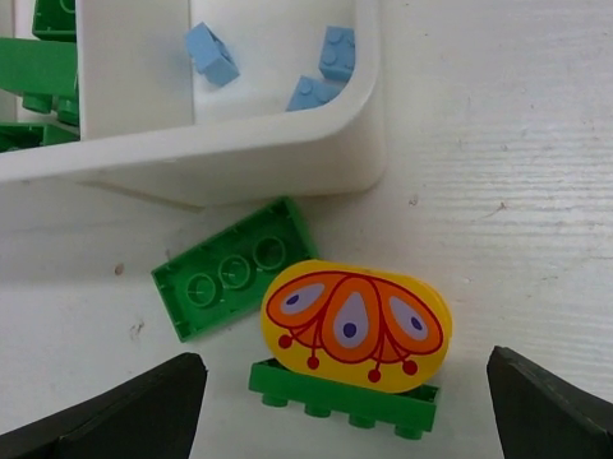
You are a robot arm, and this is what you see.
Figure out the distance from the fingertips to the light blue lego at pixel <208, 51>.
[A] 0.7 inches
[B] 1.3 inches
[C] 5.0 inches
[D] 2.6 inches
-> [C] 5.0 inches
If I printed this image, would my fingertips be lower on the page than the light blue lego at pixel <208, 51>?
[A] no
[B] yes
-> [B] yes
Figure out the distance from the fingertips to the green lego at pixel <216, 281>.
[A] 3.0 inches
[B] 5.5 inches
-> [A] 3.0 inches
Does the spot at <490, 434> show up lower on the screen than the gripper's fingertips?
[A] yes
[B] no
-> [A] yes
